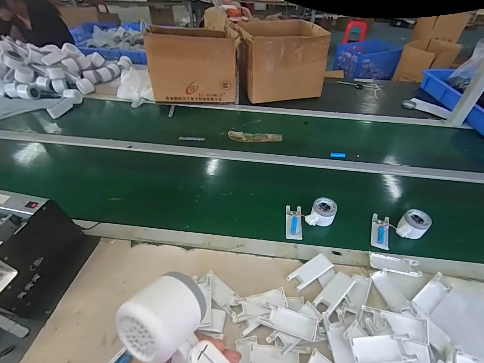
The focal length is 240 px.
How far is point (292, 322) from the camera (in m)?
0.431
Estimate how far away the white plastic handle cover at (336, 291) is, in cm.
48.6
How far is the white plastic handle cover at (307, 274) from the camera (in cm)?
52.2
